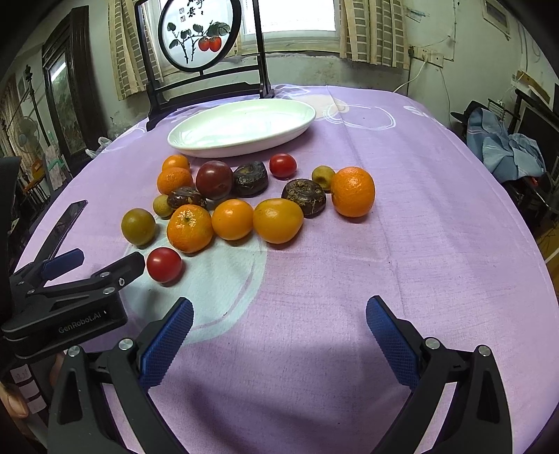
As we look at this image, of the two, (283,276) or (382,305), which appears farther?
(283,276)

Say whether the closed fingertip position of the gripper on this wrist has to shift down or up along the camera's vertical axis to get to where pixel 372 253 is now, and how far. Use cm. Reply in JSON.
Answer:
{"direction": "up", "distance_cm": 2.4}

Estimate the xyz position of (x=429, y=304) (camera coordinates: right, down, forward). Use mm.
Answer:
(114, 50, 130)

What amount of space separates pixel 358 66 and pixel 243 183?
1101 mm

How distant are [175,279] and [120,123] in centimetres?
170.2

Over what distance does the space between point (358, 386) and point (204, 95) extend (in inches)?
26.43

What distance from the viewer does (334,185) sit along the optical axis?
18.4 cm

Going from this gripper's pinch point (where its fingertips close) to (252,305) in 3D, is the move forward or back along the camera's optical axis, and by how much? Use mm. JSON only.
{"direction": "forward", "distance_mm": 19}

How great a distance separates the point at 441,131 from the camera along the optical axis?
327 millimetres

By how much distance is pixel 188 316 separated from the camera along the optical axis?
10.4cm

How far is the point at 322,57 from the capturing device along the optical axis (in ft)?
2.605

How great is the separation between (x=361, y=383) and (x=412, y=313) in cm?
6.3

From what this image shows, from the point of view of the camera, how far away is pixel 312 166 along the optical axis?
0.259m

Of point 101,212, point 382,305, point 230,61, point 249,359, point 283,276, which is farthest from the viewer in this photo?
point 230,61

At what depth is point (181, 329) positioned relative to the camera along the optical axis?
3.66 inches

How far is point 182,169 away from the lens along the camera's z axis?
22.0cm

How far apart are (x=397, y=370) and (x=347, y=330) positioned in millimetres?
60

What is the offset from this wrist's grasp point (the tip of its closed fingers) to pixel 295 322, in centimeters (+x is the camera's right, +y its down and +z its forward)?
(0.9, 2.0, 0.8)

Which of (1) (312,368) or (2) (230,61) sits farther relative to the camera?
(2) (230,61)

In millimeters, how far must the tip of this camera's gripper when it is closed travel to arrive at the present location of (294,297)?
24

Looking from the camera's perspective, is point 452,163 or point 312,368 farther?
point 452,163

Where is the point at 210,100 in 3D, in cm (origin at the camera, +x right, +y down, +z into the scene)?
(-19.7, -38.5, 49.0)

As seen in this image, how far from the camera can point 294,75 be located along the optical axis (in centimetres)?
89.6

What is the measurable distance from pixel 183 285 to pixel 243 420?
0.376 feet

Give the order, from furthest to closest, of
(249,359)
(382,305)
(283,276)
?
(283,276) → (249,359) → (382,305)

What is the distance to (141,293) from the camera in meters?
0.157

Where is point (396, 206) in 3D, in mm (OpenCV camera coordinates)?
(119, -33, 199)
